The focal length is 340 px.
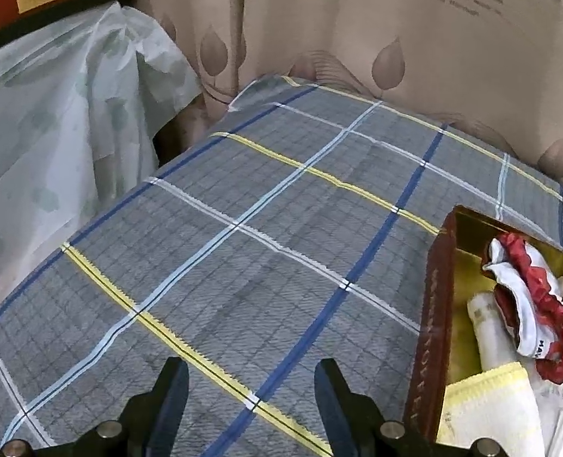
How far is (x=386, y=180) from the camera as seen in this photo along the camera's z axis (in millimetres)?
340

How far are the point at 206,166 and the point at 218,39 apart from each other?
0.270 metres

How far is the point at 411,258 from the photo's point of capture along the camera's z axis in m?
0.267

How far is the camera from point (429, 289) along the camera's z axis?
0.765ft

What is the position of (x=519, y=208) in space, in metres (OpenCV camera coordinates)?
(0.294, -0.036, 0.336)

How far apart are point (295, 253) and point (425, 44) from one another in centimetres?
38.1

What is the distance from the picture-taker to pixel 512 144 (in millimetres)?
400

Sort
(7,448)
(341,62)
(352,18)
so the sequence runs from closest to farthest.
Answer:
1. (7,448)
2. (352,18)
3. (341,62)

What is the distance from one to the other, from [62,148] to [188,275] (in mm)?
512

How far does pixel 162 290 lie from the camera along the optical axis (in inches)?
8.93

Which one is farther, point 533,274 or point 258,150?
point 258,150

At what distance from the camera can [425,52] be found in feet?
1.339

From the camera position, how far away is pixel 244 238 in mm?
269

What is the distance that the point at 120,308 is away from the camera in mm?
213

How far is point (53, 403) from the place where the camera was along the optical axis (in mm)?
154

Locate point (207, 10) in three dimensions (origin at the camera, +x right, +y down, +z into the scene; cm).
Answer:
(-10.2, -34.1, 42.7)

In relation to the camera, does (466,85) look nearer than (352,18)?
Yes

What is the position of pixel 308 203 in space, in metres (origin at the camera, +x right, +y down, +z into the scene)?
(0.025, -0.023, 0.305)

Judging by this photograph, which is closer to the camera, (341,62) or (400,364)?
(400,364)

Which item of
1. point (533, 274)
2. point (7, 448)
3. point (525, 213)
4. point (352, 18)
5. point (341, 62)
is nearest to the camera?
point (7, 448)

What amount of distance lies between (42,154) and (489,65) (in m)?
0.774

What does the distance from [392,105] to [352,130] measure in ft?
0.415

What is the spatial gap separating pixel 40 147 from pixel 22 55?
19.6 cm
